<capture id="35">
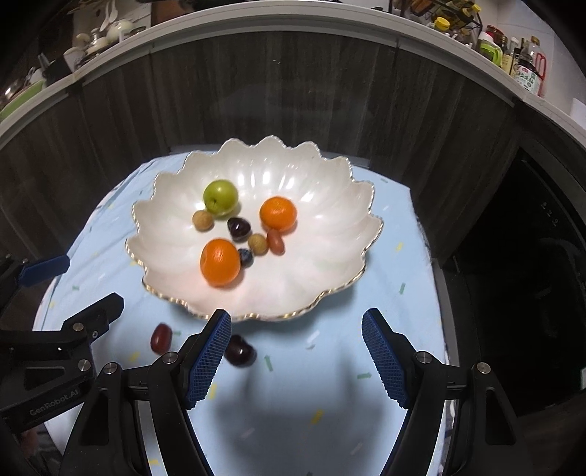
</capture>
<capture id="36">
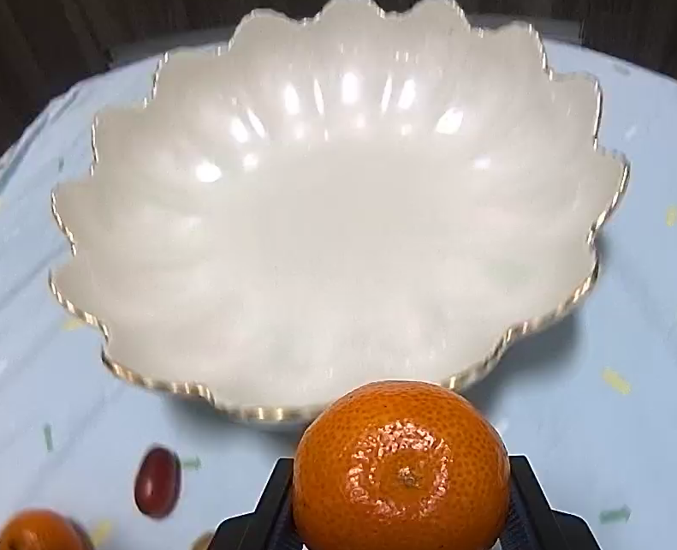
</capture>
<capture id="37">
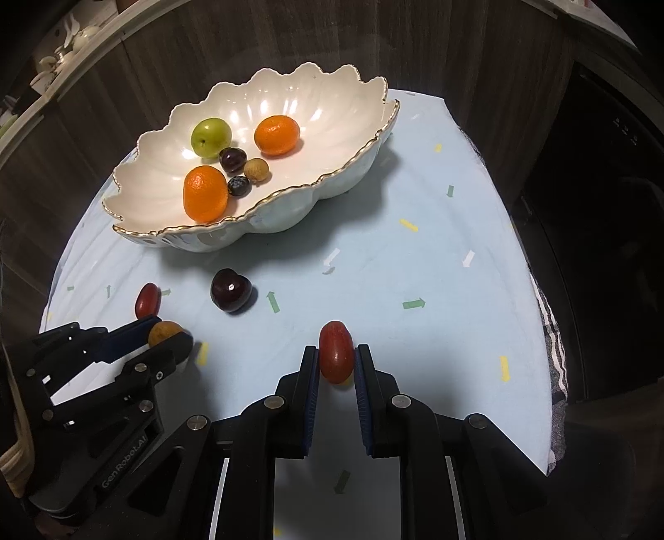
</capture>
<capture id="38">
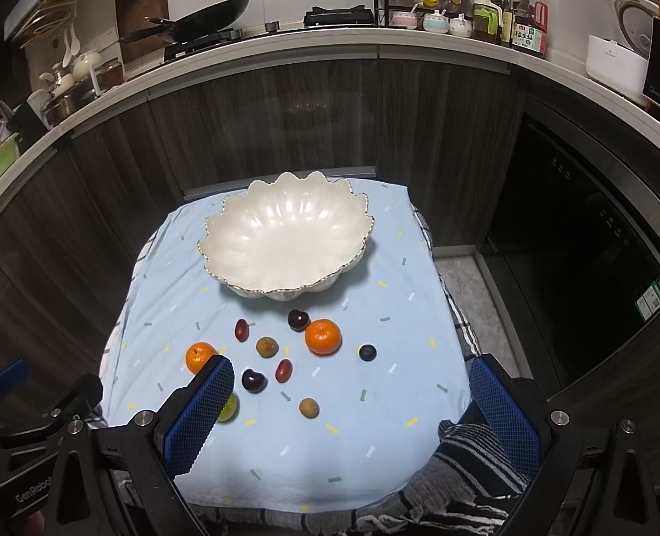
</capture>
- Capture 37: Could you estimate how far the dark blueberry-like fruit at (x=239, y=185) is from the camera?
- About 201mm from the camera.
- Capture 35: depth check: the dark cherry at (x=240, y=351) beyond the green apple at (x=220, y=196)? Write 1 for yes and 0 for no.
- 0
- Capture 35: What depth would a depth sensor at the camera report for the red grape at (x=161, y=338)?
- About 184mm from the camera.
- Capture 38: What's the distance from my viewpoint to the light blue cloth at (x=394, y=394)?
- 316mm.
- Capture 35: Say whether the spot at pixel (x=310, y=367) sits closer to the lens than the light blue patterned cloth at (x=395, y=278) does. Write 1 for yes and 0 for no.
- 1
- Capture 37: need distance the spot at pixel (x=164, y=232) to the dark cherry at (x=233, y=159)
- Close to 133mm.
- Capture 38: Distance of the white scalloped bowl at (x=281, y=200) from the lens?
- Approximately 544mm.
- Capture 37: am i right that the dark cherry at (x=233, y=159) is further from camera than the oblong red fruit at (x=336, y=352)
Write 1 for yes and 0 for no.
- 1
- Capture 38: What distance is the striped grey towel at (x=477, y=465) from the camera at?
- Roughly 186mm.
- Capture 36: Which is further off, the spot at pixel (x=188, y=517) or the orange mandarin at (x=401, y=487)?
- The spot at pixel (x=188, y=517), it's more distant.
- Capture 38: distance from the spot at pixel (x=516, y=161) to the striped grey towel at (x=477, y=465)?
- Straight line: 772mm.
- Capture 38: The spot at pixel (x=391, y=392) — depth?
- The depth is 318mm.
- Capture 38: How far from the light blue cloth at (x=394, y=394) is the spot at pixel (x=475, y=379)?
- About 245mm apart.
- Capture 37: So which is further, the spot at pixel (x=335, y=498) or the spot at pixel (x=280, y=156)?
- Looks like the spot at pixel (x=280, y=156).
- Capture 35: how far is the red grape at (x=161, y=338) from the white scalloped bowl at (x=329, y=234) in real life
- Just about 225mm.
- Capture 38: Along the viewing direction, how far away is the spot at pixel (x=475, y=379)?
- 97mm or so.
